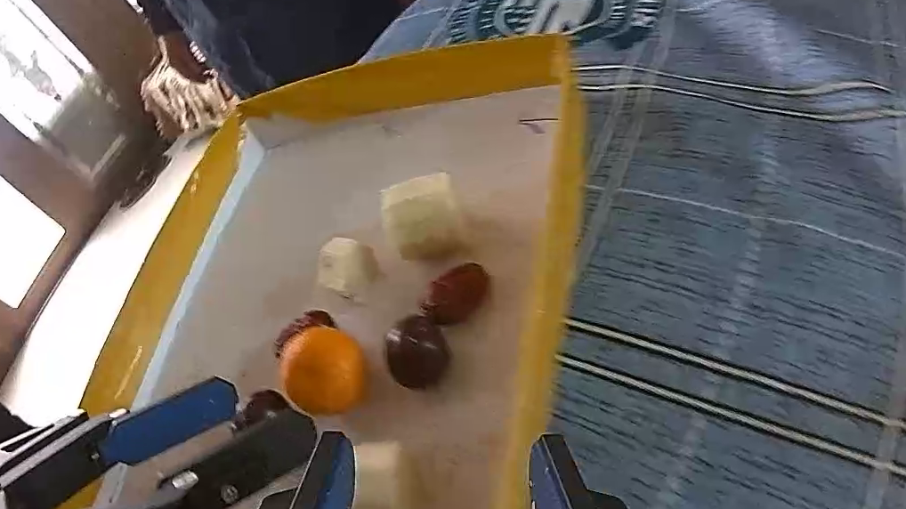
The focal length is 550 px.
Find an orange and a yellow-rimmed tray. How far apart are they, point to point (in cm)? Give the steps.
Orange: pixel (324, 370), depth ≈ 21.1 cm
Yellow-rimmed tray: pixel (562, 226), depth ≈ 20.4 cm
Difference in the image plane ≈ 10.8 cm
Depth difference = 21.1 − 20.4 = 0.7 cm
Straight-line distance = √(difference in the image plane² + depth difference²) = √(10.8² + 0.7²) = 10.8 cm
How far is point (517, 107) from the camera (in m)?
0.289
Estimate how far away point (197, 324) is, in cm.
30.0
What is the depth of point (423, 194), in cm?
23.5
